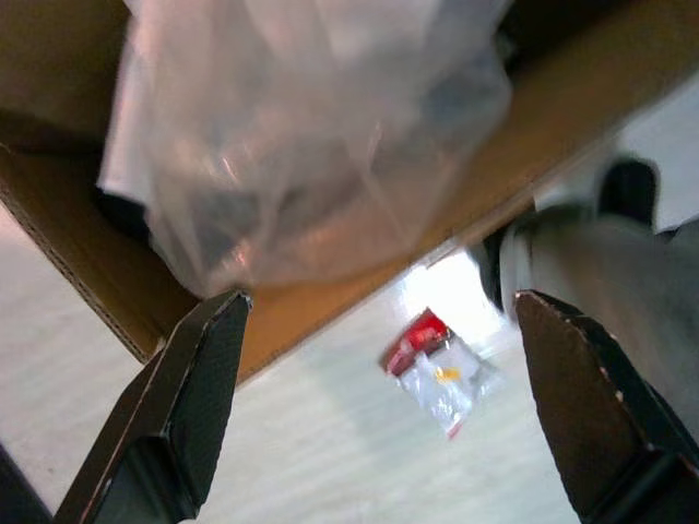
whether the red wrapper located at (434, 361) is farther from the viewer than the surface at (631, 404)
yes

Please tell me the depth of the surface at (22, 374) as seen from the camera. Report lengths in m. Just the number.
0.660

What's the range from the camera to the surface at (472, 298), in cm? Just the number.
64.4

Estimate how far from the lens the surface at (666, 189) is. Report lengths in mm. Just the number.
574

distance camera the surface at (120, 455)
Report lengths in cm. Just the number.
6.2

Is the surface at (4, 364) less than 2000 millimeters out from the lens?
yes

